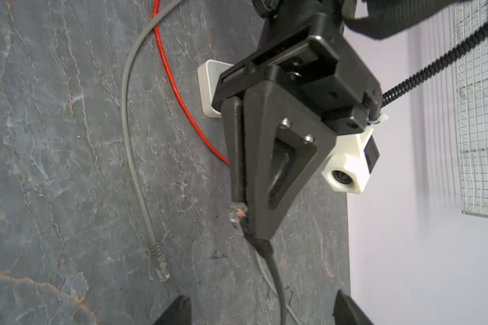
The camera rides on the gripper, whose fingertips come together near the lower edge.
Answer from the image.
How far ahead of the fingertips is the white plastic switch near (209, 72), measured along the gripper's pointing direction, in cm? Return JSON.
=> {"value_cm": 27.9}
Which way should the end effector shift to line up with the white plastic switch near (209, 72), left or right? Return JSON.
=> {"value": "left"}
